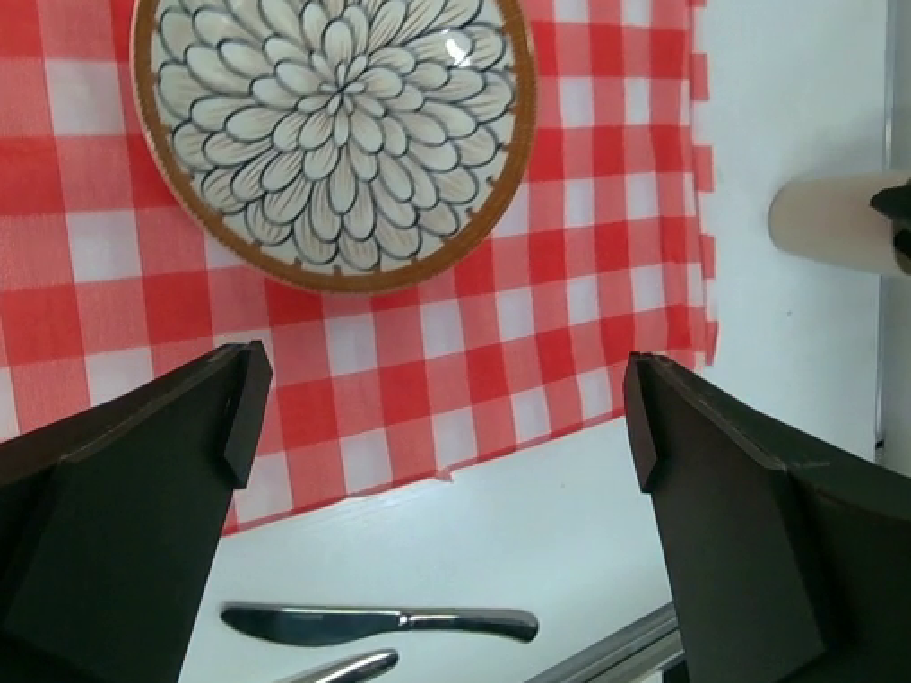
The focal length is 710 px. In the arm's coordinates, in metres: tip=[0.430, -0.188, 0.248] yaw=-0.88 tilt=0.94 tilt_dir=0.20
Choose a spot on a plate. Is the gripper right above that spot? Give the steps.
Plate: pixel (332, 54)
Where the gripper would land: (205, 283)
Gap right in the image ≈ 0.062 m
Gap up in the image ≈ 0.115 m
Image right, in the arm's axes = (cos(yaw), sin(yaw)) = (cos(-0.88), sin(-0.88)) = (0.637, -0.771)
Image up, in the arm's axes = (-sin(yaw), cos(yaw)) = (0.771, 0.637)
Move = gap right × image right + gap up × image up = 0.062 × (0.637, -0.771) + 0.115 × (0.771, 0.637) = (0.128, 0.025) m
Target = tip + move = (0.430, -0.188) + (0.128, 0.025) = (0.558, -0.163) m
Distance to move = √(0.128² + 0.025²) = 0.130 m
Lined up (within 0.02 m)? 0.130 ≥ 0.02, so no
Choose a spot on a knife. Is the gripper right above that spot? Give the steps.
Knife: pixel (284, 624)
Where the gripper would land: (205, 283)
Gap right in the image ≈ 0.039 m
Gap up in the image ≈ -0.192 m
Image right, in the arm's axes = (cos(yaw), sin(yaw)) = (cos(-0.88), sin(-0.88)) = (0.637, -0.771)
Image up, in the arm's axes = (-sin(yaw), cos(yaw)) = (0.771, 0.637)
Move = gap right × image right + gap up × image up = 0.039 × (0.637, -0.771) + (-0.192) × (0.771, 0.637) = (-0.123, -0.152) m
Target = tip + move = (0.430, -0.188) + (-0.123, -0.152) = (0.307, -0.340) m
Distance to move = √((-0.123)² + (-0.152)²) = 0.196 m
Lined up (within 0.02 m)? 0.196 ≥ 0.02, so no
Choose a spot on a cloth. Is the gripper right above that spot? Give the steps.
Cloth: pixel (58, 280)
Where the gripper would land: (205, 283)
Gap right in the image ≈ -0.062 m
Gap up in the image ≈ 0.003 m
Image right, in the arm's axes = (cos(yaw), sin(yaw)) = (cos(-0.88), sin(-0.88)) = (0.637, -0.771)
Image up, in the arm's axes = (-sin(yaw), cos(yaw)) = (0.771, 0.637)
Move = gap right × image right + gap up × image up = -0.062 × (0.637, -0.771) + 0.003 × (0.771, 0.637) = (-0.037, 0.050) m
Target = tip + move = (0.430, -0.188) + (-0.037, 0.050) = (0.393, -0.138) m
Distance to move = √((-0.037)² + 0.050²) = 0.062 m
Lined up (within 0.02 m)? 0.062 ≥ 0.02, so no
